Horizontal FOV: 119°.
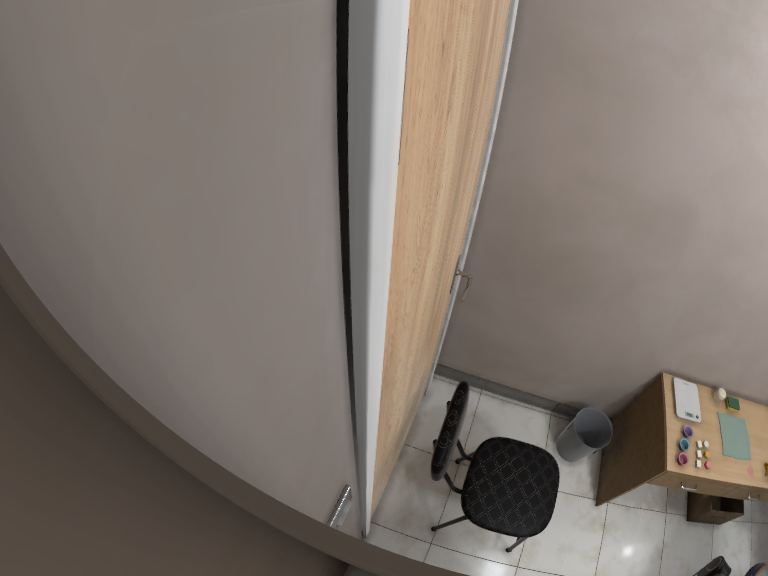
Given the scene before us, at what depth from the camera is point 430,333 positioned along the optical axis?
1031 millimetres

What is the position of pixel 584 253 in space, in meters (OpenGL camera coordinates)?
(0.745, 0.128, -1.235)

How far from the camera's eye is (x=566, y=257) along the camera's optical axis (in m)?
1.28

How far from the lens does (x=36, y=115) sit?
0.143 ft

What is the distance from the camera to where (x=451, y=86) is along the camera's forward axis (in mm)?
351

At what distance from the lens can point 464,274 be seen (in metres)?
1.21

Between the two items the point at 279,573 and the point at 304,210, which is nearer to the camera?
the point at 304,210

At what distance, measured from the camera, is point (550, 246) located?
4.200 feet

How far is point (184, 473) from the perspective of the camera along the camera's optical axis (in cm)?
12.5

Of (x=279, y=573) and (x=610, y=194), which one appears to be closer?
(x=279, y=573)

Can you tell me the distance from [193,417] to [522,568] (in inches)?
75.31

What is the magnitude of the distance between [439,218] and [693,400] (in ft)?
5.56

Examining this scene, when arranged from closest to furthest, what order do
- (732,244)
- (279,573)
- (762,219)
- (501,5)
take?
(279,573)
(501,5)
(762,219)
(732,244)

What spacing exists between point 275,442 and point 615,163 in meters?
1.21

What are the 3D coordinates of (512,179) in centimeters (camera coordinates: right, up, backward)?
(43.7, 36.9, -117.1)

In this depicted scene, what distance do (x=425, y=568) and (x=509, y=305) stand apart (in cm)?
163.2

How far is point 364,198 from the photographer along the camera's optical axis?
0.19 m

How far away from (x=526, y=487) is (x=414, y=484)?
0.61 meters

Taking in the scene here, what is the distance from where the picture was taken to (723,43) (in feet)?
1.82

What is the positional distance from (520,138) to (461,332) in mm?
1012

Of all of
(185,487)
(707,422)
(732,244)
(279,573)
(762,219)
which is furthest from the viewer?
(707,422)

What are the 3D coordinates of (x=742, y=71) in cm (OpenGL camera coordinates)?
(103.5, 62.5, -56.9)

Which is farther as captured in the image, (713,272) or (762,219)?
(713,272)
